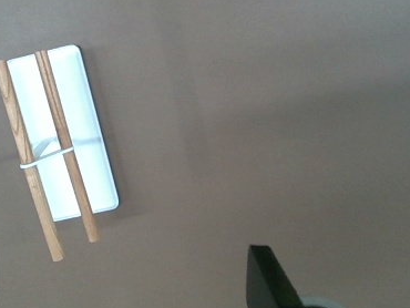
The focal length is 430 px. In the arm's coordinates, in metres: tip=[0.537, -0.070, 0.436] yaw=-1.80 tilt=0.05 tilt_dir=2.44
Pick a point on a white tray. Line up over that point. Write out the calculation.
White tray: pixel (81, 124)
Where the gripper would land: (148, 110)
Gap right in the picture ~ -0.092 m
Gap up in the picture ~ -0.017 m
Picture right, in the arm's axes = (cos(yaw), sin(yaw)) = (cos(-1.80), sin(-1.80)) = (-0.227, -0.974)
Picture up, in the arm's axes = (-sin(yaw), cos(yaw)) = (0.974, -0.227)
Move = gap right * picture right + gap up * picture up = -0.092 * (-0.227, -0.974) + (-0.017) * (0.974, -0.227) = (0.004, 0.093) m
New position = tip + move = (0.537, -0.070) + (0.004, 0.093) = (0.541, 0.023) m
Distance to move = sqrt(0.004**2 + 0.093**2) = 0.093 m
Lined up already (within 0.02 m)? 0.093 >= 0.02, so no
